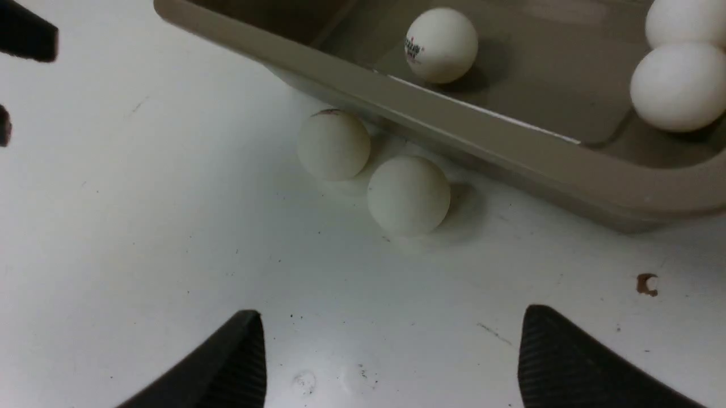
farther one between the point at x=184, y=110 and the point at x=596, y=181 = the point at x=184, y=110
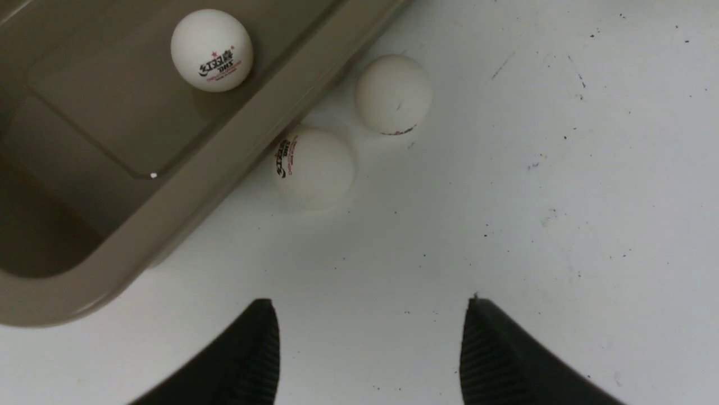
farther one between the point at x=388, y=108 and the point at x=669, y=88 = the point at x=669, y=88
